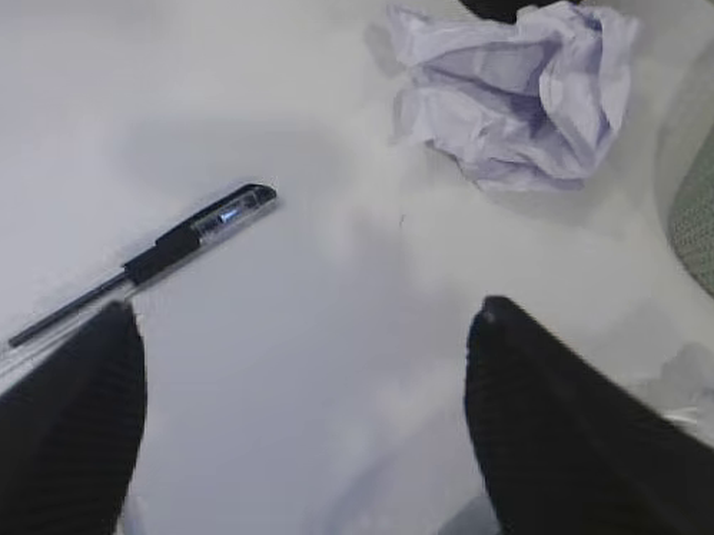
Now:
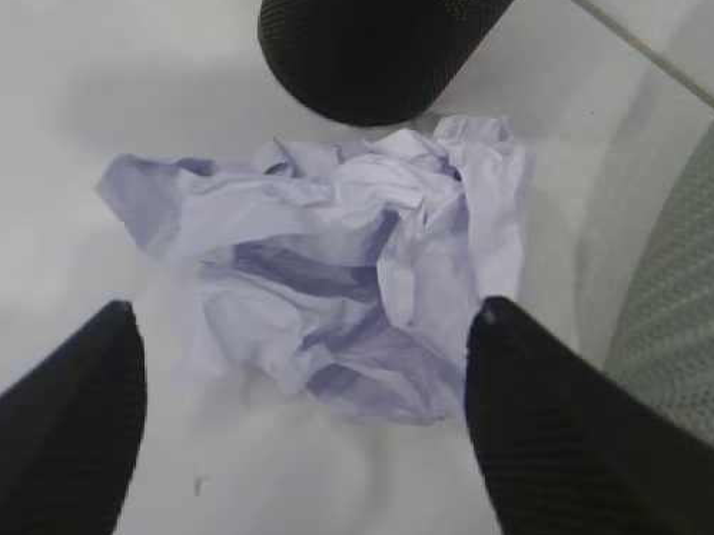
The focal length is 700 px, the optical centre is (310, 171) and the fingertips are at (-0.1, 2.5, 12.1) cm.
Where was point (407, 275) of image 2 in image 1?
[559, 84]
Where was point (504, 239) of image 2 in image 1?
[620, 73]
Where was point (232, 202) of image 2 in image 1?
[446, 37]
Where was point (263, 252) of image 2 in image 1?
[461, 76]
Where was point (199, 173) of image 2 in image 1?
[425, 21]
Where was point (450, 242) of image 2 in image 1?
[584, 76]
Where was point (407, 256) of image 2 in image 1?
[560, 72]
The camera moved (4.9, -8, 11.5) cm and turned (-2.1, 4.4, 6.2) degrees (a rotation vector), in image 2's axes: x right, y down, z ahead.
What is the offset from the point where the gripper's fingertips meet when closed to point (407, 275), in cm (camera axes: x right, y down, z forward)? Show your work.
In image 1: (559, 84)
Lens distortion: small
Without the rotation = (559, 84) rotated by (2.1, -4.4, -6.2) degrees = (489, 37)
Shift in y = 37 - 275 = -238 px
Pixels from centre = 37 - 171 = -134 px
Depth = (focal length × move down - pixels from centre × move ahead) / shift = (700 × (-8) - (-134) × 11.5) / (-238) = (-5600 - (-1541)) / (-238) = -4059 / (-238) = 17.1 cm
Right of the camera = (x - centre x) × depth / focal length = (407 - 310) × 17.1 / 700 = 2.4 cm
Down from the camera = (y - centre y) × depth / focal length = (275 - 171) × 17.1 / 700 = 2.5 cm
From the fingertips = (right, down, depth) - fingertips = (2.4, 2.5, 17.1) - (-0.1, 2.5, 12.1) = (2.5, 0.0, 5.0) cm
Is that point where the fingertips would close? no
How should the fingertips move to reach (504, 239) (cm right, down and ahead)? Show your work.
In image 1: (620, 73)
Lens distortion: small
Without the rotation = (620, 73) rotated by (2.1, -4.4, -6.2) degrees = (546, 21)
Shift in y = 21 - 239 = -218 px
Pixels from centre = 21 - 171 = -150 px
Depth = (focal length × move down - pixels from centre × move ahead) / shift = (700 × (-8) - (-150) × 11.5) / (-218) = (-5600 - (-1725)) / (-218) = -3875 / (-218) = 17.8 cm
Right of the camera = (x - centre x) × depth / focal length = (504 - 310) × 17.8 / 700 = 4.9 cm
Down from the camera = (y - centre y) × depth / focal length = (239 - 171) × 17.8 / 700 = 1.7 cm
From the fingertips = (right, down, depth) - fingertips = (4.9, 1.7, 17.8) - (-0.1, 2.5, 12.1) = (5.0, -0.8, 5.7) cm
Is that point where the fingertips would close? no
